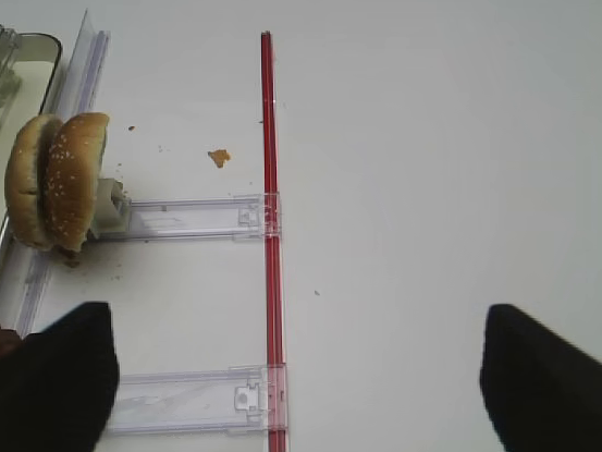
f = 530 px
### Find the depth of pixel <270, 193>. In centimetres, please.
42.3 centimetres, roughly.

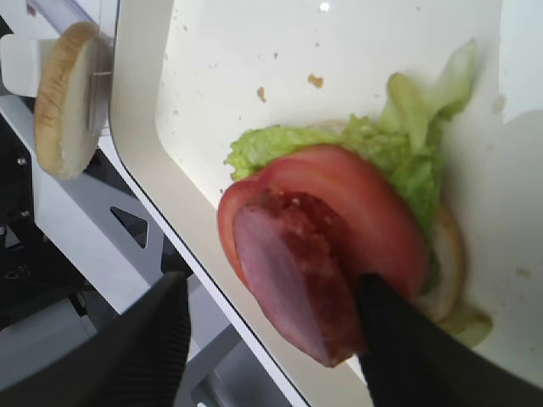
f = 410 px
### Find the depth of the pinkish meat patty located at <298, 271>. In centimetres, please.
11.0 centimetres, roughly.

